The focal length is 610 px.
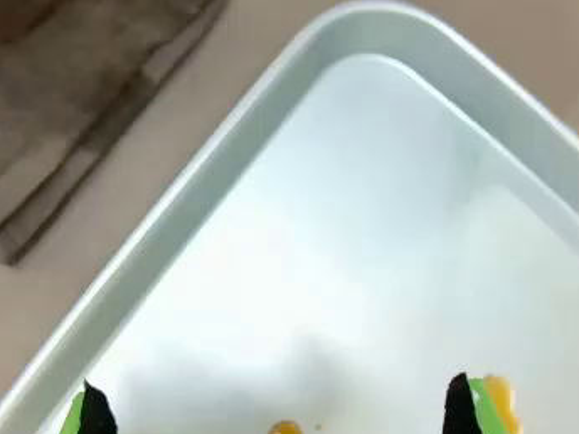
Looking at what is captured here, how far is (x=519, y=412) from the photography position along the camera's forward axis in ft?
0.869

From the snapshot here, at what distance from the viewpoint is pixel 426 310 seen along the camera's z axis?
10.39 inches

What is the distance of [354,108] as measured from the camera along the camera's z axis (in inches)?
10.72

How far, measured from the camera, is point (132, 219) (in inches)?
9.75

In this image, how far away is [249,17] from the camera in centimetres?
27.4

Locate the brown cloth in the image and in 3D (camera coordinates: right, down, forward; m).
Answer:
(4, 34), at (-0.123, -0.080, 0.239)

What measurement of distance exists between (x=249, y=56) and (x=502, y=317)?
0.166m

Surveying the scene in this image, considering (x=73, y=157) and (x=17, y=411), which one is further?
(x=73, y=157)

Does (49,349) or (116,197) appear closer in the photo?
(49,349)

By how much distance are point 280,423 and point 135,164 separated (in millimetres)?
123

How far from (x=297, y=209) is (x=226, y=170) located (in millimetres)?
36

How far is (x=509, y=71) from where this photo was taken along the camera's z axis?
0.296 m

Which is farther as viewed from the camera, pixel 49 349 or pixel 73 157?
pixel 73 157

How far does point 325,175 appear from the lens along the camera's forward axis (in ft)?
0.868

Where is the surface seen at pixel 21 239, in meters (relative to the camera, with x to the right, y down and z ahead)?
(-0.105, 0.009, 0.224)

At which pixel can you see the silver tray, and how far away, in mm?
[381, 19], 262 mm

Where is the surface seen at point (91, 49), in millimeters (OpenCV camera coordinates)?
(-83, -71, 244)

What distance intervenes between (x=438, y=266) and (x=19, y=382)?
0.180m

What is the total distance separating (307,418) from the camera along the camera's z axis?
0.805 ft
